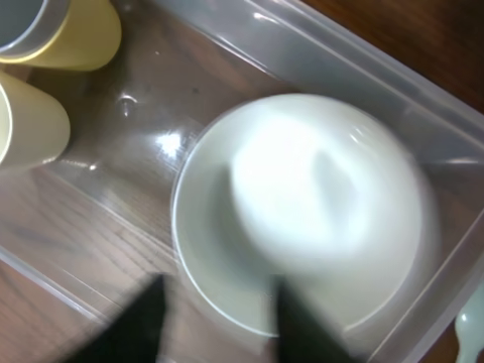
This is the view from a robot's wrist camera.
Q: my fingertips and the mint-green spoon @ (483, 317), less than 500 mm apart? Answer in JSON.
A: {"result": true}
